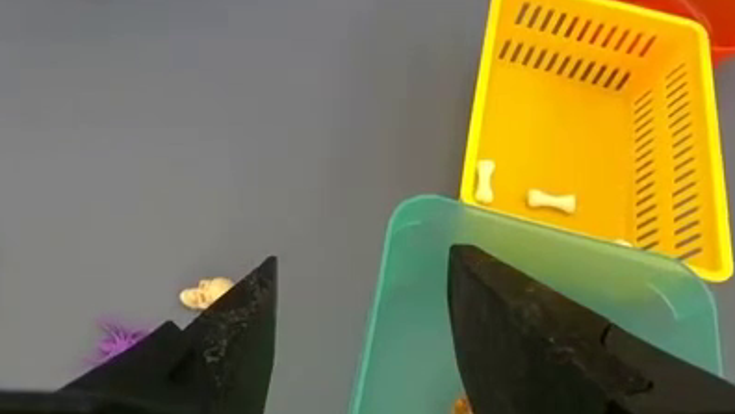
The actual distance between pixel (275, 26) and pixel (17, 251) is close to 193 millimetres.
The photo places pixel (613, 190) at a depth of 341 millimetres.
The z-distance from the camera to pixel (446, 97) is 355 millimetres.
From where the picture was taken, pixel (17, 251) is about 264 millimetres away.
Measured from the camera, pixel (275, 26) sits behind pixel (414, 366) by 79 millimetres.
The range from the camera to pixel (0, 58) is 310 millimetres.
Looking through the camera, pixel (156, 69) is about 326 millimetres away.
